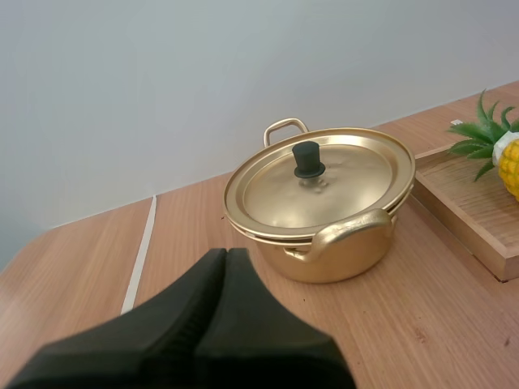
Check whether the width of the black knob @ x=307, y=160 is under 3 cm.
Yes.
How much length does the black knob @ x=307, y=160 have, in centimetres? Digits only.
3.2
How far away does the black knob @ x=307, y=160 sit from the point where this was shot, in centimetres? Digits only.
26.7
